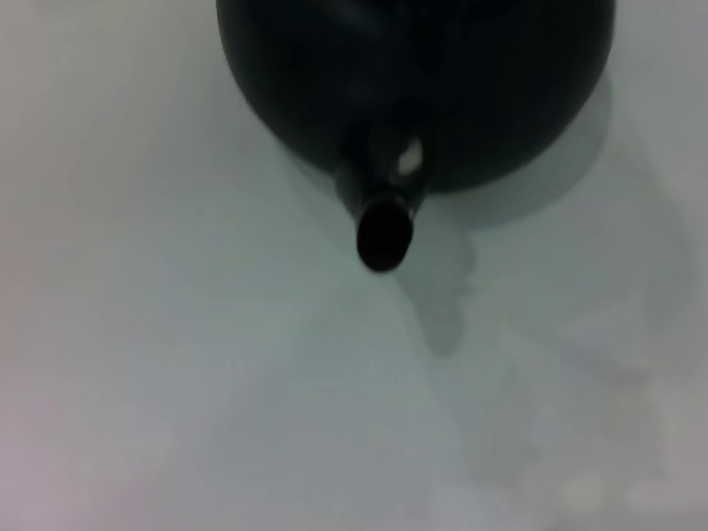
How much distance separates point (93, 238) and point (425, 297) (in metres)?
0.12

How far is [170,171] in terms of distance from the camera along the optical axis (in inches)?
10.87

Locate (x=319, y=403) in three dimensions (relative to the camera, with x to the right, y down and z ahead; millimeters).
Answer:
(-12, 46, 252)

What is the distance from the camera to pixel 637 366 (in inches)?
10.38

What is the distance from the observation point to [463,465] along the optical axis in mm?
248

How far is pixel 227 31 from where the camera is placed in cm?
22.4

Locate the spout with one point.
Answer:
[386, 231]

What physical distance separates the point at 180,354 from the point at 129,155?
77 millimetres

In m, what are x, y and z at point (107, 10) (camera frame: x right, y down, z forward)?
(-0.095, -0.099, 0.297)

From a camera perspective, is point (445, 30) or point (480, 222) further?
point (480, 222)

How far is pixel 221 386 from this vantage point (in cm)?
25.1

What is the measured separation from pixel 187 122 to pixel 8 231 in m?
0.07

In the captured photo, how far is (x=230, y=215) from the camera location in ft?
0.89

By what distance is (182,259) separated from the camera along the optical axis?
265 millimetres

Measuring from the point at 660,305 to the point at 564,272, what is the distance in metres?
0.04

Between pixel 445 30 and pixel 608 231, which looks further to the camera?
pixel 608 231

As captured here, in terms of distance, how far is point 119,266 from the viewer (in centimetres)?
26.2
